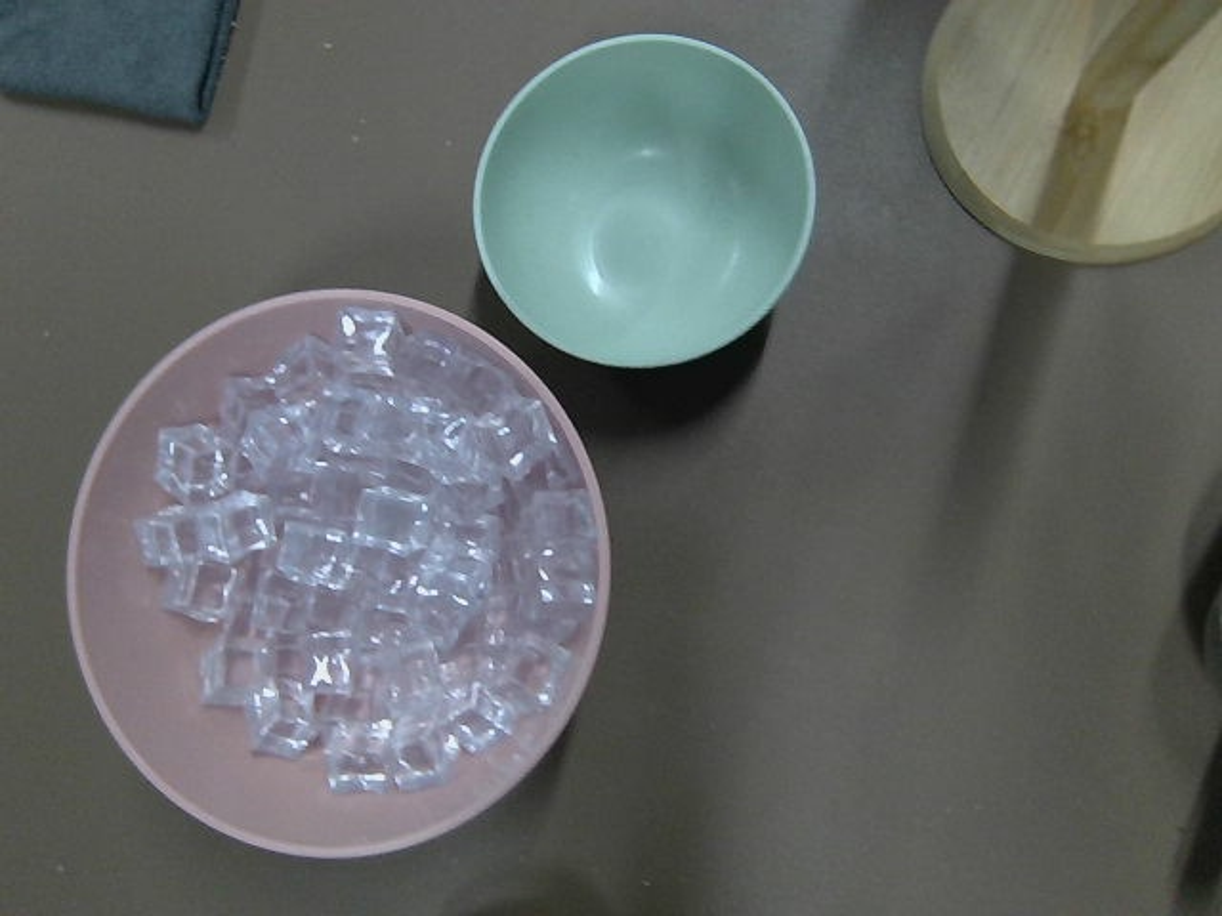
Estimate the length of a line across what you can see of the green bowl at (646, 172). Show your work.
Actual size ~ 13.6 cm
Edge pixels: (474, 200), (814, 200)
Size in pixels = 814 - 474 = 340 px
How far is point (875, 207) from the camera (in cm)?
39.6
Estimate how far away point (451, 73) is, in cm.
42.4
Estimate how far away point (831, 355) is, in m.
0.39
